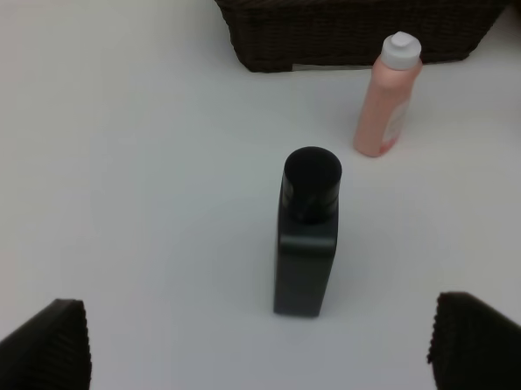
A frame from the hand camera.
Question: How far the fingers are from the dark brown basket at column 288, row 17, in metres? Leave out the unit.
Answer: 0.390

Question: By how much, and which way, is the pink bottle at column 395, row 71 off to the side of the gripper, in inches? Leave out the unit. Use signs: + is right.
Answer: 4.2

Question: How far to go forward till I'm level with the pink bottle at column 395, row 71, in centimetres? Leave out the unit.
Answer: 28.3

